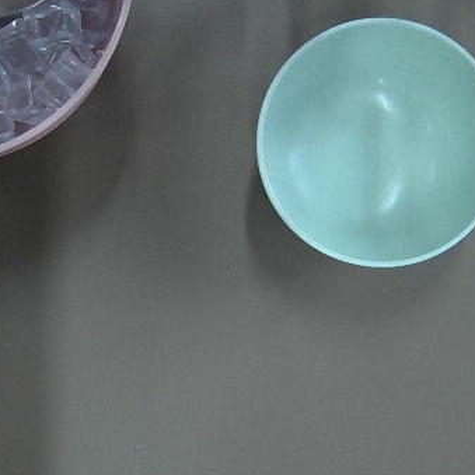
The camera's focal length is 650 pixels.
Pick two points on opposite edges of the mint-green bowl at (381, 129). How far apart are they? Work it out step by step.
Actual size ~ 13.5 cm
Opposite edges: (382, 18), (382, 266)
Apparent size = 266 - 18 = 248 px
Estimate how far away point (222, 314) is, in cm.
40.5
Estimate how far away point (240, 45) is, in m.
0.408
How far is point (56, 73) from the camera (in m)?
0.344
